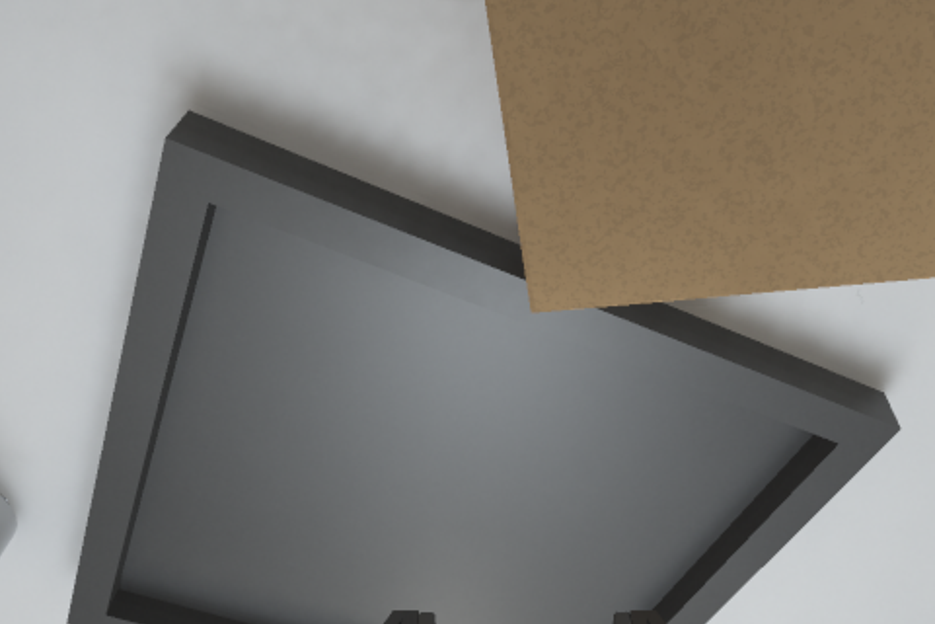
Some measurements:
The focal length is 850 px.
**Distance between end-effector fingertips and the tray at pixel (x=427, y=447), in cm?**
6.3 cm

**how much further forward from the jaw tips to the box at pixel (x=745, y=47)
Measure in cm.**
3.4 cm

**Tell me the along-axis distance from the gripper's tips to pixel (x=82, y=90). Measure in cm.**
5.9 cm

